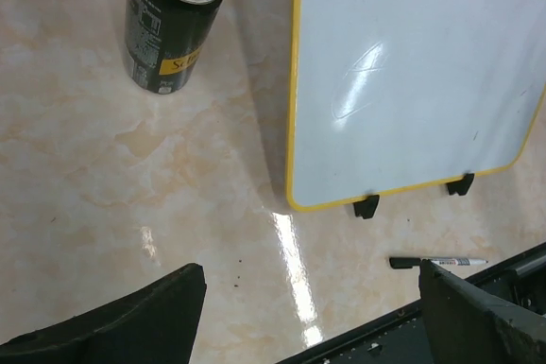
After turning the image 90 degrees clockwise, is the dark can at (x=166, y=27) below or above the marker at (x=398, y=262)?
[A] below [B] above

[B] above

Using a camera frame where z increases straight out from the lens, is the z value of the marker at (x=398, y=262) larger than that of the dark can at (x=166, y=27)?
[A] no [B] yes

[B] yes

If the camera's view of one object were obstructed by the other after lining them up, which would be doing the obstructing, the marker at (x=398, y=262) or the dark can at (x=166, y=27)?
[A] the marker [B] the dark can

[B] the dark can

In a horizontally flipped copy of this photo, which side would the marker at (x=398, y=262) be on compared with the dark can at (x=166, y=27), left or right?
[A] right [B] left

[B] left

With scissors working down from the picture's top, which of the marker at (x=398, y=262) or the dark can at (x=166, y=27) do they reach first?
[A] the marker [B] the dark can

[B] the dark can

Scanning the photo bottom row first and moving up, which gets encountered earlier, the dark can at (x=166, y=27) or the marker at (x=398, y=262)?
[A] the dark can [B] the marker

[B] the marker

